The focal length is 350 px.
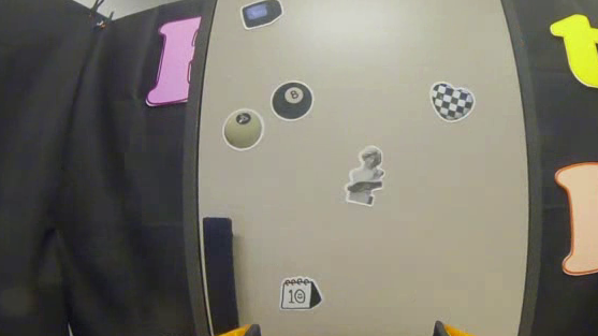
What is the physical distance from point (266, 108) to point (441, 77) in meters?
0.183

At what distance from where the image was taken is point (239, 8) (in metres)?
0.369

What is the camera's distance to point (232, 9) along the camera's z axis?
37.0 cm

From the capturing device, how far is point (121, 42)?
1003mm

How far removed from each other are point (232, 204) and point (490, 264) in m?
0.271

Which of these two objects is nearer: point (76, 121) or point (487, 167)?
point (487, 167)

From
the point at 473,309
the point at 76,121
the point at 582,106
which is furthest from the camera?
the point at 76,121

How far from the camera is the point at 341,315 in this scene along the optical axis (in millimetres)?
323

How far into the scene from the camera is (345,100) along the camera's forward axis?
13.51 inches

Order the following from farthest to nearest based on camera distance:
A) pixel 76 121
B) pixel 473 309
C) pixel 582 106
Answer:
pixel 76 121 → pixel 582 106 → pixel 473 309

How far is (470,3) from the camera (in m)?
0.336

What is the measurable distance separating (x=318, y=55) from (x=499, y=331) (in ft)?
1.289

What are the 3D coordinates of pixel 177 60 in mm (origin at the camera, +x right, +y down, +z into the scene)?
(-362, -355, 936)

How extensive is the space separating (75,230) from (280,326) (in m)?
0.872

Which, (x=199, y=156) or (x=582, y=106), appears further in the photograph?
(x=582, y=106)

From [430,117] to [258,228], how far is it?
21.3 cm

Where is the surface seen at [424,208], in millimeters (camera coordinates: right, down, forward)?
(121, 45, 322)

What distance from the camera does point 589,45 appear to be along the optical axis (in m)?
0.663

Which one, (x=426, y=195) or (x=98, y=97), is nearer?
(x=426, y=195)

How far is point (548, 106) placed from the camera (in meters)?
0.690

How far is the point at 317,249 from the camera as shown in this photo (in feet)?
1.090

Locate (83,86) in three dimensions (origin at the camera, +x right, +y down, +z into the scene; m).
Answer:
(-0.714, -0.313, 0.972)

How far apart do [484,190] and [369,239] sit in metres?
0.129
